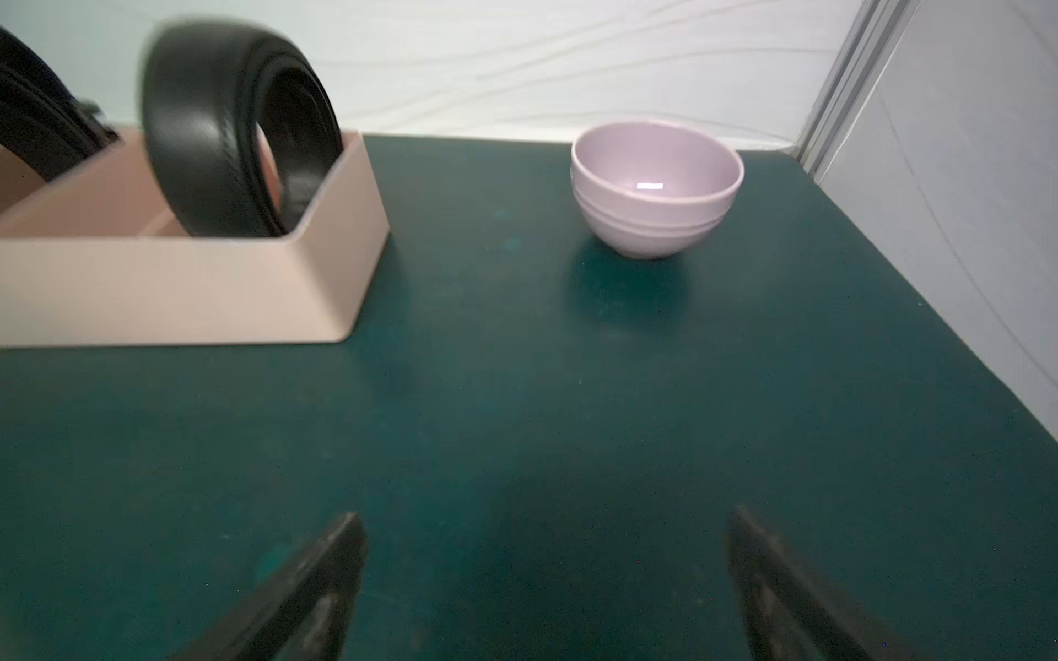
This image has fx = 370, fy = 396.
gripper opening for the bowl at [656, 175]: 10.8 cm
